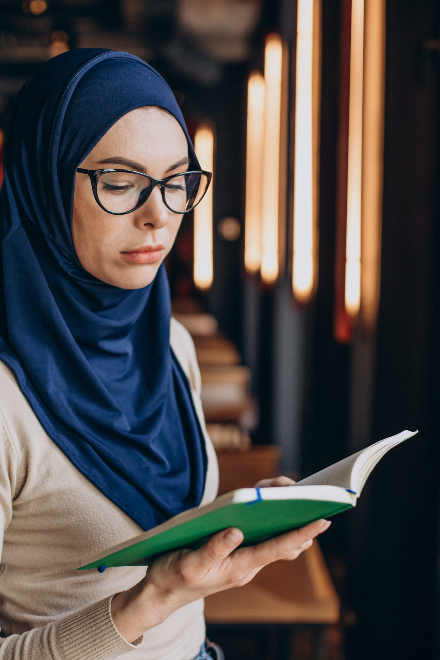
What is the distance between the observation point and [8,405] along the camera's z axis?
780 mm

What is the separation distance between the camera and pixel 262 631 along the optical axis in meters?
2.28

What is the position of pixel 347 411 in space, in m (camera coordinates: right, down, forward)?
(0.66, 0.42, 2.95)

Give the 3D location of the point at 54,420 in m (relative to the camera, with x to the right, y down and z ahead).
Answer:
(-0.24, 0.13, 0.83)

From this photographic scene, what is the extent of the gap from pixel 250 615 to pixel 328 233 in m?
1.86

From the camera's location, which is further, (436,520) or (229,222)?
(229,222)

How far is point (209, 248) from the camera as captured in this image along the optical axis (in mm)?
7859

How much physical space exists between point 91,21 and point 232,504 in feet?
21.1

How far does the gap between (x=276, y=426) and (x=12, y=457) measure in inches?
151

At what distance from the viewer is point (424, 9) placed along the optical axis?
1.66 metres

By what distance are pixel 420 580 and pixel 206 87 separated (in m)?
7.55

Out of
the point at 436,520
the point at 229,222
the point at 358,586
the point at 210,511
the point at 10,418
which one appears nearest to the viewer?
the point at 210,511

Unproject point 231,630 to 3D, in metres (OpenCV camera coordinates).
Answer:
(0.03, 0.82, 1.55)

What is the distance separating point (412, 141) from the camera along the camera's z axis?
168 cm

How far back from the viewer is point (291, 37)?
3.67 m

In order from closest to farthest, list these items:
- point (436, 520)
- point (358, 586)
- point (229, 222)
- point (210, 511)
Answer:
point (210, 511) < point (436, 520) < point (358, 586) < point (229, 222)

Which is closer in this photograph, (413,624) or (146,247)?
(146,247)

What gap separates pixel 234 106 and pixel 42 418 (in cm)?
691

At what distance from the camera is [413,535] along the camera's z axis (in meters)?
1.76

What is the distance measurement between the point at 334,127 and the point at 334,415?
4.76 feet

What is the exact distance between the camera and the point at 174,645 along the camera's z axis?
0.90 meters

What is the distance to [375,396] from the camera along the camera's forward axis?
6.03 ft

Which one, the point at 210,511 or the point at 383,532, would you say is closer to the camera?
the point at 210,511
